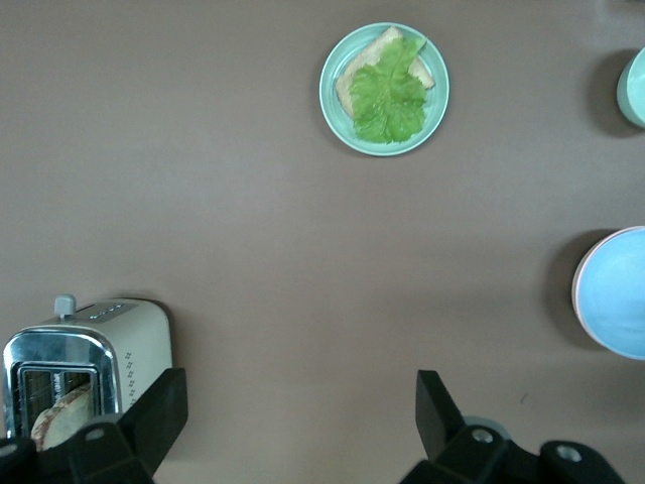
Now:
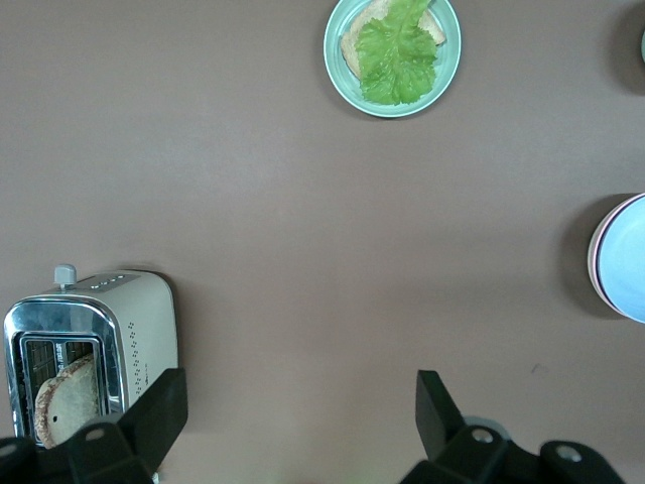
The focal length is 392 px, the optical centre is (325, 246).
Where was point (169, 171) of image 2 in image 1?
[169, 203]
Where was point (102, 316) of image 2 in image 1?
[100, 346]
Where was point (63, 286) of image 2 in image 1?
[63, 317]
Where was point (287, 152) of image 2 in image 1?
[283, 187]
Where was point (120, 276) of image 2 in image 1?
[118, 305]
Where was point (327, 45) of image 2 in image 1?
[322, 87]
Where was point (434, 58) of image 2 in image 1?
[424, 101]
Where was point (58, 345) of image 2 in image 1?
[56, 375]
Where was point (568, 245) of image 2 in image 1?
[554, 278]
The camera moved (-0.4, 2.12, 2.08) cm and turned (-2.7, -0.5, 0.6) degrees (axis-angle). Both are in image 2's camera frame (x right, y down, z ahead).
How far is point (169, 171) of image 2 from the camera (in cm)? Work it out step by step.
Same point in image 1: (169, 203)
Lens distortion: small
With the camera's turn undone = (169, 203) rotated by (2.7, 0.5, -0.6) degrees = (171, 186)
Shift in y = 186 - 171 = 15 px
Pixels from centre = 186 - 246 = -60 px
Depth = (focal length · move down - pixels from centre · move ahead) / shift = (392 · 2.12 - (-60) · 2.08) / 15 = (831.04 - (-124.8)) / 15 = 955.84 / 15 = 63.7 cm
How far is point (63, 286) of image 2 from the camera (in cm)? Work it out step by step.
Same point in image 1: (63, 317)
Lens distortion: small
With the camera's turn undone = (63, 317) rotated by (2.7, 0.5, -0.6) degrees = (71, 300)
Shift in y = 300 - 286 = 14 px
Pixels from centre = 300 - 246 = 54 px
Depth = (focal length · move down - pixels from centre · move ahead) / shift = (392 · 2.12 - 54 · 2.08) / 14 = (831.04 - 112.32) / 14 = 718.72 / 14 = 51.3 cm
